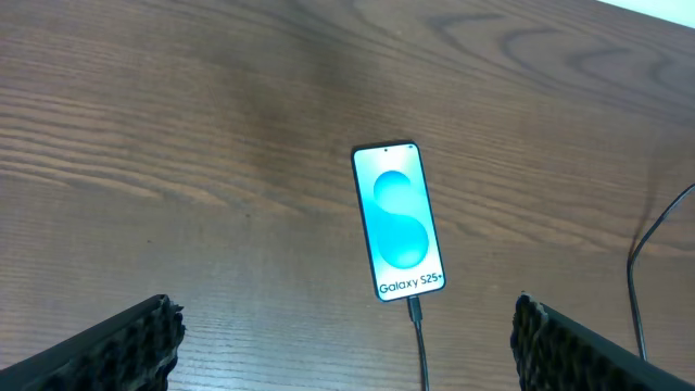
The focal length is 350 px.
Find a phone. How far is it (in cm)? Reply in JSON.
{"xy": [406, 264], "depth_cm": 35.8}
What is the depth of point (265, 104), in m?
0.361
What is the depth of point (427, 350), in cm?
35.8
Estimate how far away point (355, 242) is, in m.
0.359
